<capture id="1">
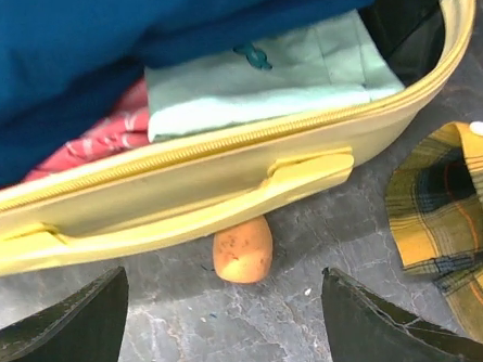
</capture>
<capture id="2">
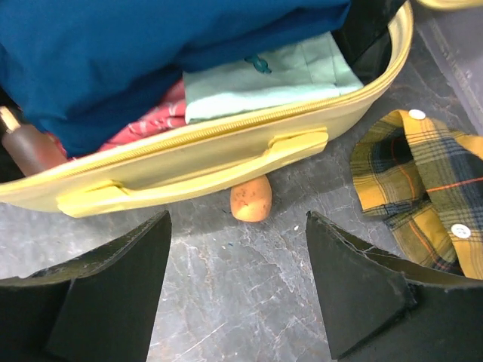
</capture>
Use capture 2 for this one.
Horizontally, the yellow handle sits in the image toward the left.
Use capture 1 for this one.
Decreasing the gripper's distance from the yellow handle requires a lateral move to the left.
